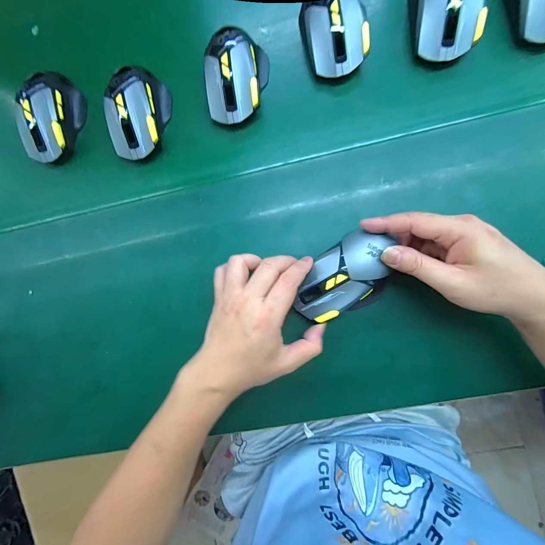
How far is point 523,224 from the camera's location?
0.941 ft

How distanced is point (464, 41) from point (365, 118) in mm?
119

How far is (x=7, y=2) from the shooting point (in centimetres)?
40.3

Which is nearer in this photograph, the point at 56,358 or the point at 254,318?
the point at 254,318

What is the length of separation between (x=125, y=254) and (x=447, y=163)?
0.39 metres

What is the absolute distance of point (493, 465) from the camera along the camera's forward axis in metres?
0.91

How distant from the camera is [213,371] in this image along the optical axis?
253 millimetres

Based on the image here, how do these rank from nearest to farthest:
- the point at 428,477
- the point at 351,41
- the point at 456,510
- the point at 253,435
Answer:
the point at 456,510
the point at 428,477
the point at 351,41
the point at 253,435

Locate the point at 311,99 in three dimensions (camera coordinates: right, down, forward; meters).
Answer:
(0.048, -0.211, 0.326)

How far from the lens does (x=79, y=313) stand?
33.6cm

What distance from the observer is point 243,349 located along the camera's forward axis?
244 mm

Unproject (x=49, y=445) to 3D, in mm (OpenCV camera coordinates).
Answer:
(-285, 222, 341)

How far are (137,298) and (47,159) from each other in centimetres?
20.8

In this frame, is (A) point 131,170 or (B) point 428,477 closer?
(B) point 428,477

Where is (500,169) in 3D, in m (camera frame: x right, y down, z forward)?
(0.251, -0.113, 0.293)

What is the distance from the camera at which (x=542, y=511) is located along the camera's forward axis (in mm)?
880

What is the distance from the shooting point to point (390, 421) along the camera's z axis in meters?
0.39

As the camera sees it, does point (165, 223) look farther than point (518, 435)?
No

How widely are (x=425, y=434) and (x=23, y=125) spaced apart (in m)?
0.67

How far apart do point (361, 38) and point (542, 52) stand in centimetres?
20.7

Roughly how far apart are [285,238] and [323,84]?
0.19m

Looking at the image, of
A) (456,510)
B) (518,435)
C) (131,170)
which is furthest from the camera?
(518,435)

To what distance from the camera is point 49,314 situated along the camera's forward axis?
0.34 meters
